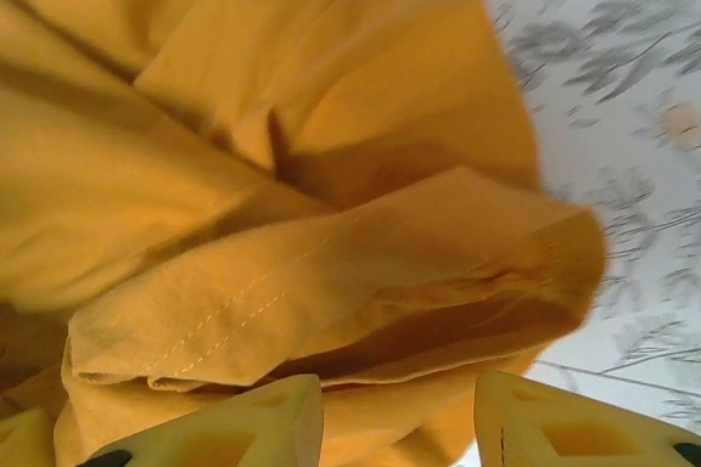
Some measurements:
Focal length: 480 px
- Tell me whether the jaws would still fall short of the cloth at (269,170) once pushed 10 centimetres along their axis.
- No
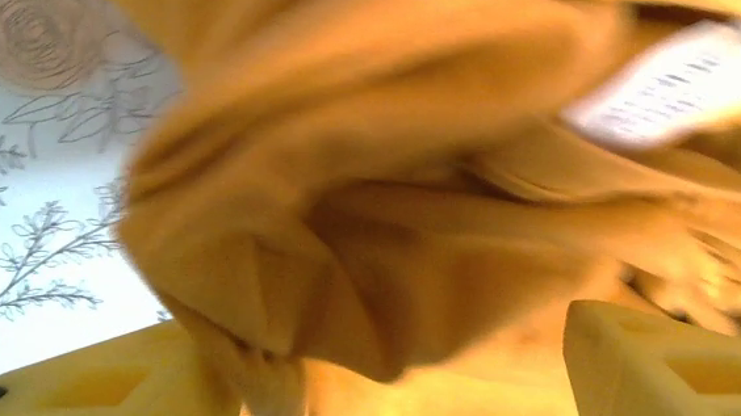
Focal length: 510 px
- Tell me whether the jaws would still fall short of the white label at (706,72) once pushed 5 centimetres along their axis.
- No
